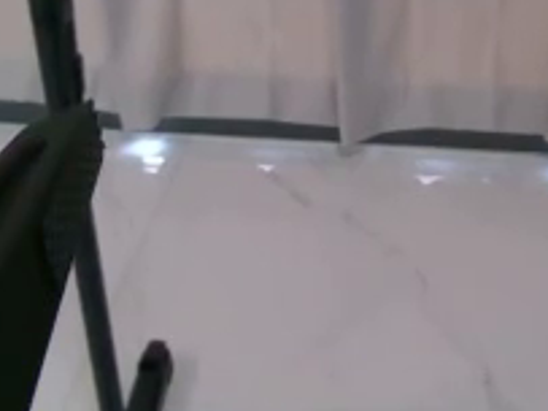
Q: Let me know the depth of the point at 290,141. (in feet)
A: Approximately 5.3 ft.
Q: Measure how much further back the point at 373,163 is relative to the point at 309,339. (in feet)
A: Approximately 1.3 ft.
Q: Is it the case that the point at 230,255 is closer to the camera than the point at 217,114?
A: Yes.
